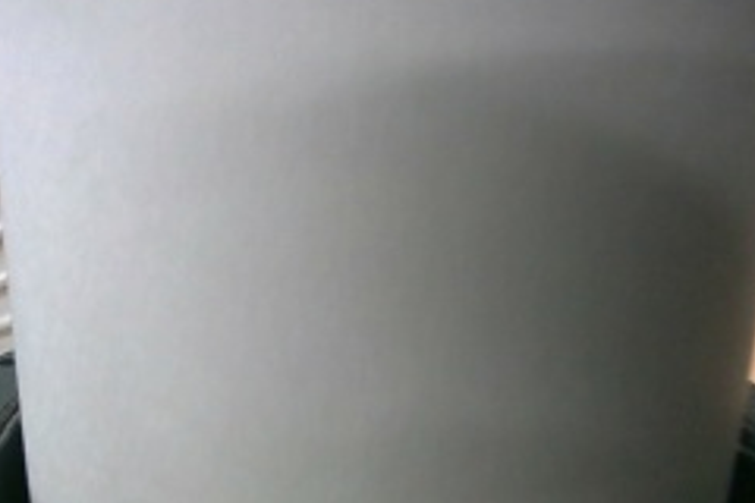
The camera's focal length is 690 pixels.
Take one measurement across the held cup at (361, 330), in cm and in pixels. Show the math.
Real size ≈ 6.6 cm
Edge pixels: (14, 330), (753, 330)
Size in the image = 753 - 14 = 739 px
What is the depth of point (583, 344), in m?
0.05
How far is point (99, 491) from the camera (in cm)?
6.1
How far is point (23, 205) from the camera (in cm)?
5.9
